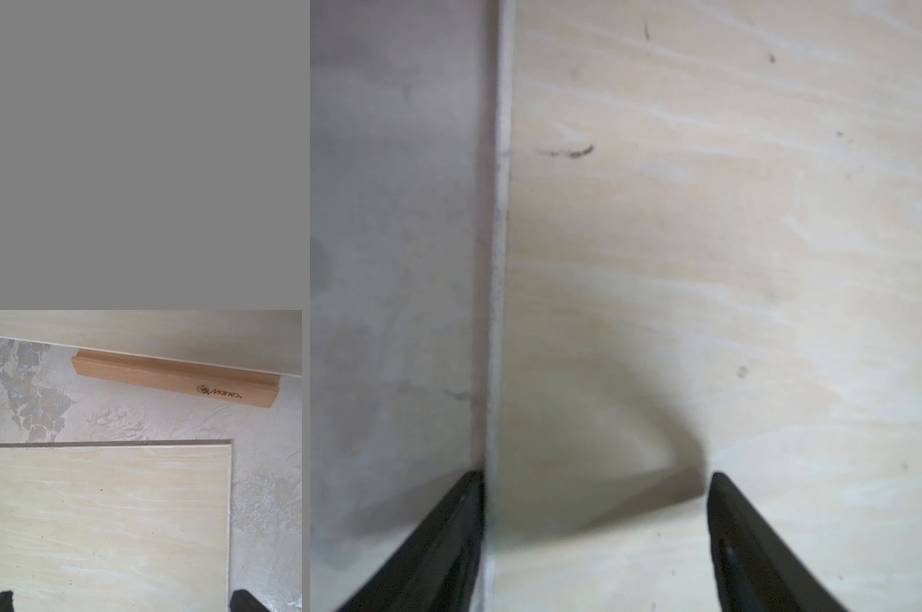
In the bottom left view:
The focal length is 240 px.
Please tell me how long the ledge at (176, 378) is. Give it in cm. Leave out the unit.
19.0

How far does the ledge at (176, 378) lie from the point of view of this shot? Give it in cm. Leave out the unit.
21.2

